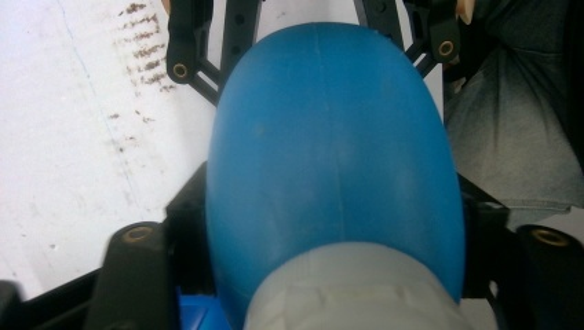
Query: Say which is nearer to the lens: the spot at pixel (354, 134) or the spot at pixel (507, 68).
Result: That's the spot at pixel (354, 134).
Query: Say which is nearer to the lens: the spot at pixel (109, 256) or the spot at pixel (249, 18).
Result: That's the spot at pixel (109, 256).
Query: Say which is nearer to the lens: the spot at pixel (543, 191) or the spot at pixel (325, 84).
Result: That's the spot at pixel (325, 84).
